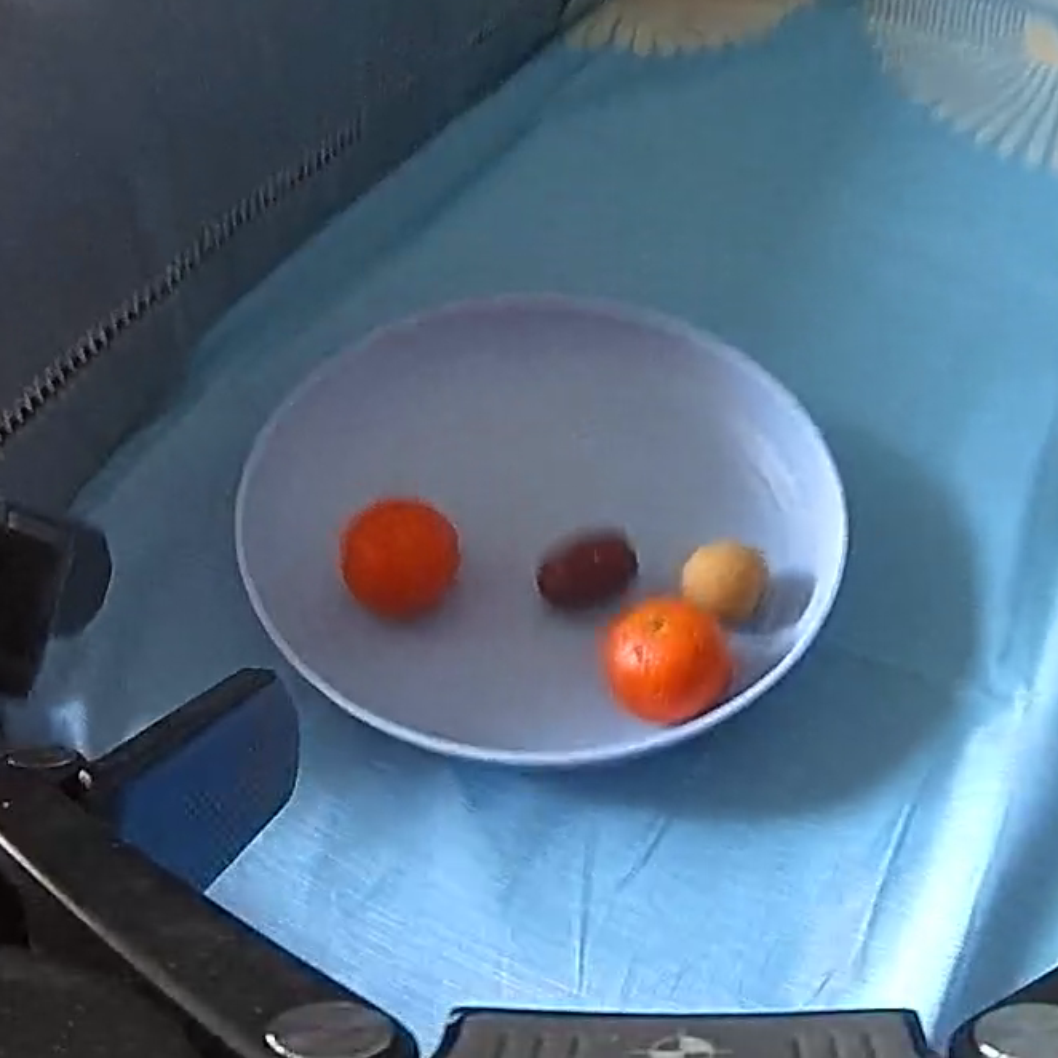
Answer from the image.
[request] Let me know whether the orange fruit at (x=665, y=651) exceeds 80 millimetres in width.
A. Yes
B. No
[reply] B
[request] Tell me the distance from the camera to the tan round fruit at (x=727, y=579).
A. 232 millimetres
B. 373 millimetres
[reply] B
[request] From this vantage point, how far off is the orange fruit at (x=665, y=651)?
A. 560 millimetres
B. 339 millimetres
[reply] B
